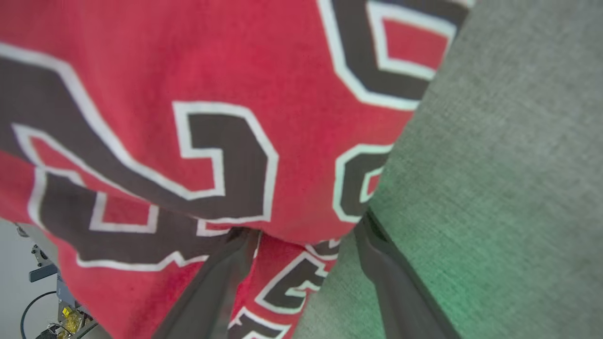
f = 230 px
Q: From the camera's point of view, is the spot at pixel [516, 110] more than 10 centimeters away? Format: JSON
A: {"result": false}
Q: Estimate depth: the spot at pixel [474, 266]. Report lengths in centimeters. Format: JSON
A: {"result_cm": 7.8}
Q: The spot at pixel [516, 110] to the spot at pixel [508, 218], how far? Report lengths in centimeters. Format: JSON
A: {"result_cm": 3.4}
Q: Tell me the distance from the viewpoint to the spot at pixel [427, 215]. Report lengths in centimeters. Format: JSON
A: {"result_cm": 7.8}
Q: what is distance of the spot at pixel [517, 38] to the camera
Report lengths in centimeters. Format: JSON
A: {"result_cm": 6.6}
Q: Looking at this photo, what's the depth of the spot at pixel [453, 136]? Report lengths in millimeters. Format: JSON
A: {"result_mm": 73}
